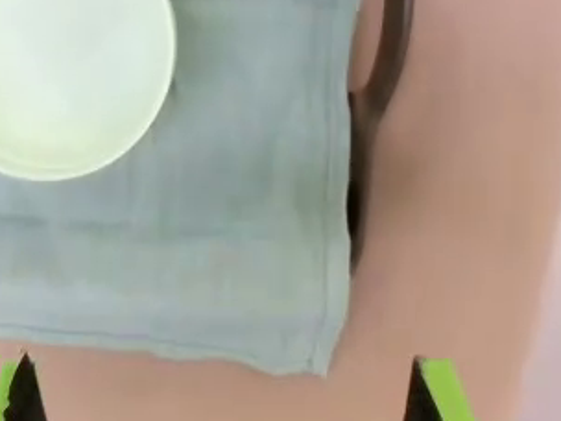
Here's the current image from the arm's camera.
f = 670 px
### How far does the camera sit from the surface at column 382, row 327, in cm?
Maybe 35.8 centimeters.

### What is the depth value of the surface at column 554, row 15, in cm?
It's roughly 30.0 centimeters from the lens.

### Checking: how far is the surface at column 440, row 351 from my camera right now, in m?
Depth: 0.363 meters.

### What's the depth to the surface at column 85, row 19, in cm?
It's about 27.6 centimeters away.

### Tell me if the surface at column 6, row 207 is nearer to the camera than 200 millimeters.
no

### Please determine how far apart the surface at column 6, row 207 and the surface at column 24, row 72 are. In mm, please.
They're about 79 millimeters apart.

